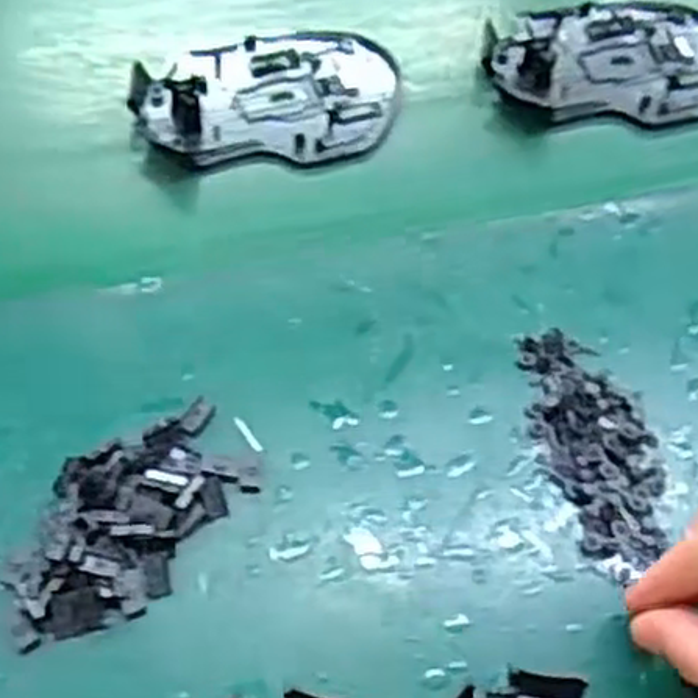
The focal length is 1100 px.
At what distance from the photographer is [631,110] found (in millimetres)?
493

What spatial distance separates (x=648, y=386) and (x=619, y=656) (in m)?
0.10

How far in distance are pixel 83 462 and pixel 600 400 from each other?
18.5 cm

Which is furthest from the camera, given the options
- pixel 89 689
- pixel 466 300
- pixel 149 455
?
pixel 466 300

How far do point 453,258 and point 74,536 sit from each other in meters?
0.18

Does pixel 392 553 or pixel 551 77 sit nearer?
pixel 392 553

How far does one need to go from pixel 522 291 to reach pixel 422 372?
54 mm

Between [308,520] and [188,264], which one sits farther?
[188,264]

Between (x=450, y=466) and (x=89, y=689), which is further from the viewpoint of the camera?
(x=450, y=466)

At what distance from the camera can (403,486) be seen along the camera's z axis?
0.38m

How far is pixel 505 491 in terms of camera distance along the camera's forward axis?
1.266 feet

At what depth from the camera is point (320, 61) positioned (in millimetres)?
489

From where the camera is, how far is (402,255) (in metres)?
0.43

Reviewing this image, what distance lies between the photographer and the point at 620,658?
0.36 metres

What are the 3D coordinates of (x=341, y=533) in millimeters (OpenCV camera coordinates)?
(-3, 63, 371)

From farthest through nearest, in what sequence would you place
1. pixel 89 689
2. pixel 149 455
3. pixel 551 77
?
1. pixel 551 77
2. pixel 149 455
3. pixel 89 689

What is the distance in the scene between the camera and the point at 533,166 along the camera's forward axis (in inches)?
18.38

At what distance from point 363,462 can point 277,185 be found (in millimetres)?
131

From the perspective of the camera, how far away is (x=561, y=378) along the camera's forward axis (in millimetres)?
407

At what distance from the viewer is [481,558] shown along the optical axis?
0.37m

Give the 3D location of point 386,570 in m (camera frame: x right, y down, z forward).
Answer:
(0.013, 0.074, 0.367)

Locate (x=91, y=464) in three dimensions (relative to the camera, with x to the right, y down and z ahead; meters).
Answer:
(-0.087, 0.039, 0.367)

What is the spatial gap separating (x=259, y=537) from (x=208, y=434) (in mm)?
42
